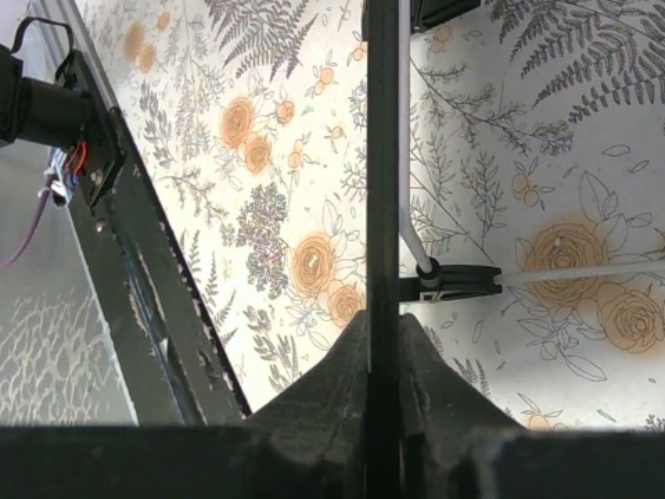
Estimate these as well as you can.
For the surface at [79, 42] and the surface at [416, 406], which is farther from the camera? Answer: the surface at [79, 42]
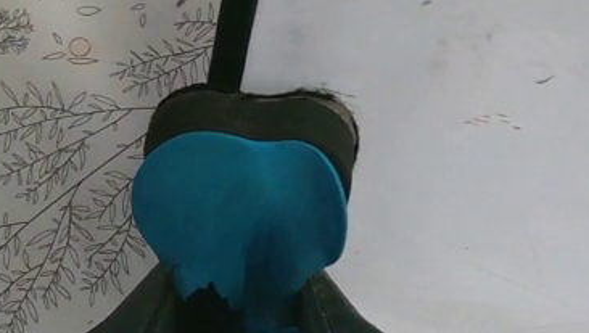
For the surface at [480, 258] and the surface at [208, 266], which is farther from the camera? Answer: the surface at [480, 258]
